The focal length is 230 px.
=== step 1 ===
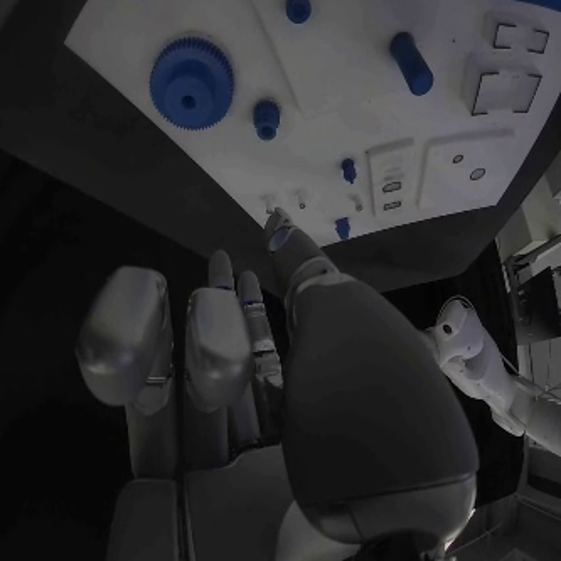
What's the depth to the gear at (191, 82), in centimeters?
~12.2 centimetres.
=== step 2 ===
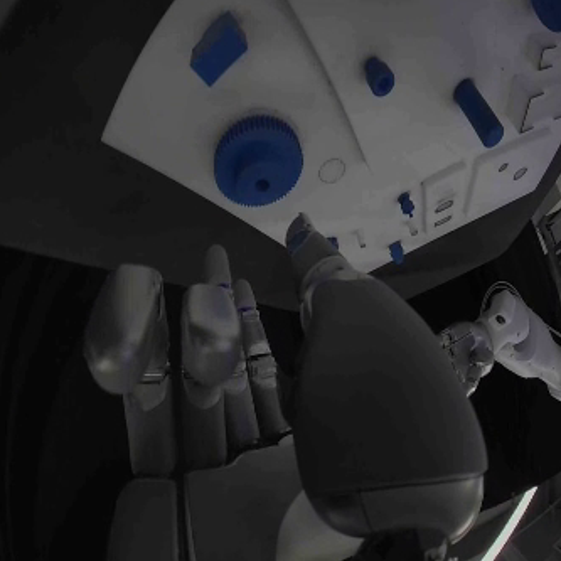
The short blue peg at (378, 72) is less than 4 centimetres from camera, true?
No.
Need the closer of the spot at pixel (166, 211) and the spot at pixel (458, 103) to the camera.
The spot at pixel (458, 103).
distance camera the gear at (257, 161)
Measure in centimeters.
~12.9 centimetres.
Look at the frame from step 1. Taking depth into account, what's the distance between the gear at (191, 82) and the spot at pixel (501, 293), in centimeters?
~170.0 centimetres.
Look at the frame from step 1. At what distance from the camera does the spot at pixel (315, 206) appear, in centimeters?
~29.9 centimetres.
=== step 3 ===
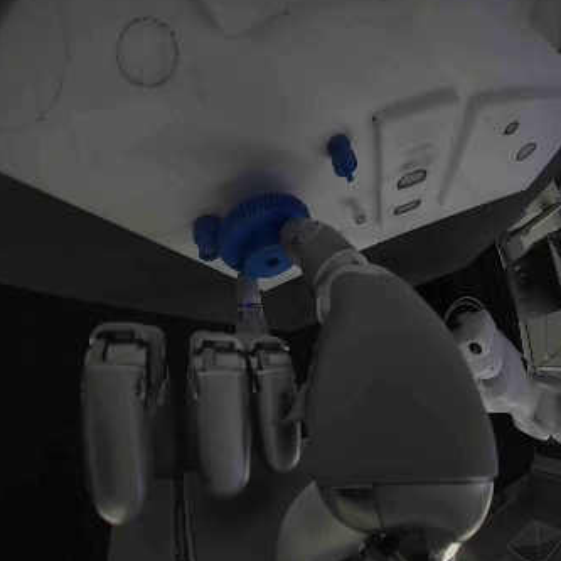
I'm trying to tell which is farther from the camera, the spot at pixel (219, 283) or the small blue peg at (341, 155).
The spot at pixel (219, 283).
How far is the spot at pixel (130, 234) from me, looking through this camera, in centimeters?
~14.2 centimetres.
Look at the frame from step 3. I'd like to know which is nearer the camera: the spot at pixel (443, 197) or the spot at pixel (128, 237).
The spot at pixel (128, 237).
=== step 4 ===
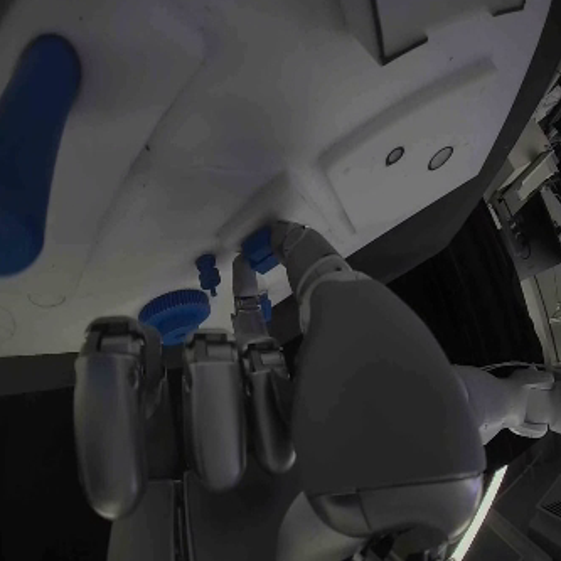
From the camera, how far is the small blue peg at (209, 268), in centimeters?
~14.2 centimetres.
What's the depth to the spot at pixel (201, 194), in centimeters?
~10.1 centimetres.
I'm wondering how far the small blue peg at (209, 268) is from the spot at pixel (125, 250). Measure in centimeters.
~5.3 centimetres.
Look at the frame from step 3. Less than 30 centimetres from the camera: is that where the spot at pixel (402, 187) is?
Yes.
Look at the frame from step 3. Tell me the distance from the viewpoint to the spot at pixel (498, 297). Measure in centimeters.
~92.9 centimetres.
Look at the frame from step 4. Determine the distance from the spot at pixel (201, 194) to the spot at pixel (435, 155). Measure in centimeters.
~15.3 centimetres.
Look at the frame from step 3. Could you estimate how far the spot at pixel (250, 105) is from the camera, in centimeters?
~9.2 centimetres.
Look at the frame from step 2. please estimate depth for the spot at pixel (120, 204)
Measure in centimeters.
~15.2 centimetres.
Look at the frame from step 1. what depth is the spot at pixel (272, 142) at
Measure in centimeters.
~20.3 centimetres.
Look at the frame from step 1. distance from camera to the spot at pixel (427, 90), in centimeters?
~10.0 centimetres.
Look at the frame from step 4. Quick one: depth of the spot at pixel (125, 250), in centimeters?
~10.3 centimetres.
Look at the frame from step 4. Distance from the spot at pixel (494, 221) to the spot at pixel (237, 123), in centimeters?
~157.2 centimetres.
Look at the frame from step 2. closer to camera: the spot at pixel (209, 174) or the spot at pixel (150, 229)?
The spot at pixel (209, 174).
